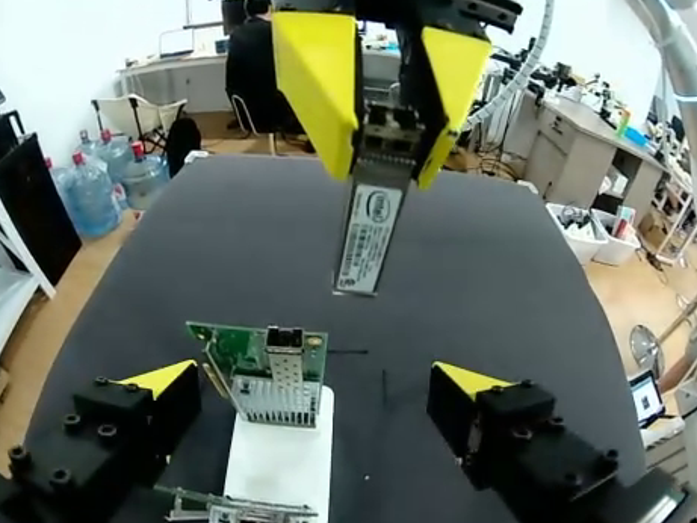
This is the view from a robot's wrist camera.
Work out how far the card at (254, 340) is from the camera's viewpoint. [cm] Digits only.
14.0

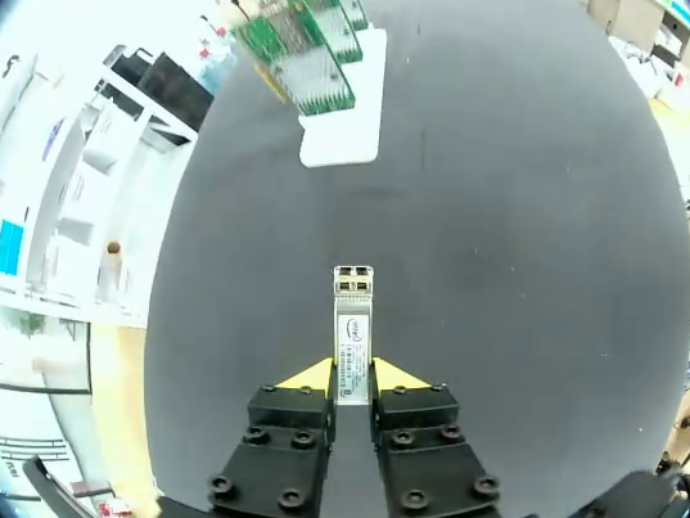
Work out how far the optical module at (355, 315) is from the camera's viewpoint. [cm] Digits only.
10.7

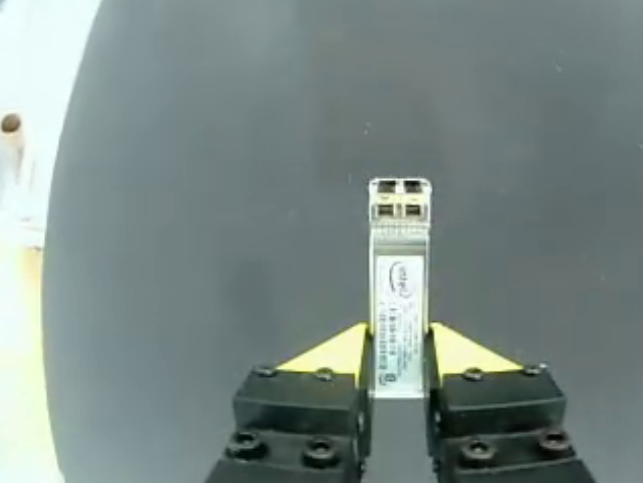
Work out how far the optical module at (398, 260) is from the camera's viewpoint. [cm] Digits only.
10.9

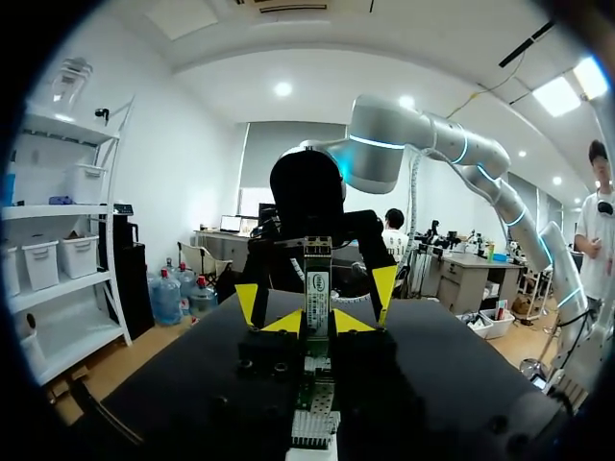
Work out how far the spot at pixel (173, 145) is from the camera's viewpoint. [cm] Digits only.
170.0

